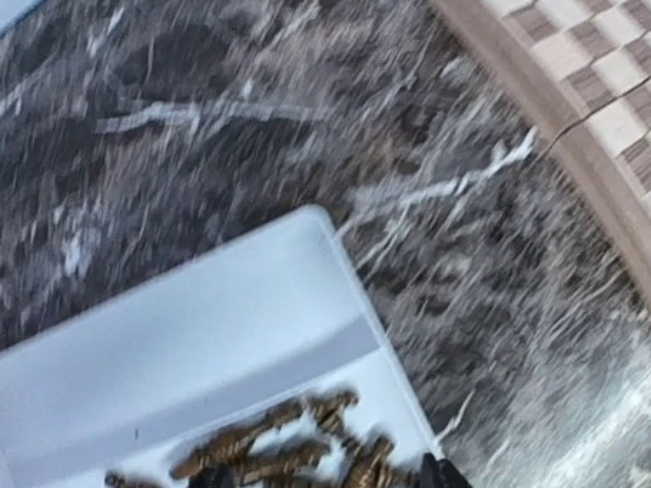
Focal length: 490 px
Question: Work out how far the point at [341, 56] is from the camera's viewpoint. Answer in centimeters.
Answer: approx. 31.5 centimetres

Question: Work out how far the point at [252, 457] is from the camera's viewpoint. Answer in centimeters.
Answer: approx. 24.8 centimetres

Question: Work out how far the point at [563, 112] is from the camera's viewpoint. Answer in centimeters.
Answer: approx. 26.7 centimetres

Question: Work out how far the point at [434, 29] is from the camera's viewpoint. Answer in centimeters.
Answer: approx. 31.6 centimetres

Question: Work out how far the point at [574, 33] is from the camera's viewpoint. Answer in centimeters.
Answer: approx. 28.1 centimetres

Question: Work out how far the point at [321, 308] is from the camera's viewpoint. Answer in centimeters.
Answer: approx. 27.3 centimetres

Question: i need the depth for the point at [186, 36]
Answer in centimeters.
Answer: approx. 33.0 centimetres

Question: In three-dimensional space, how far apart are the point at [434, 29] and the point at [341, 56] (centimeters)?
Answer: approx. 7.0 centimetres

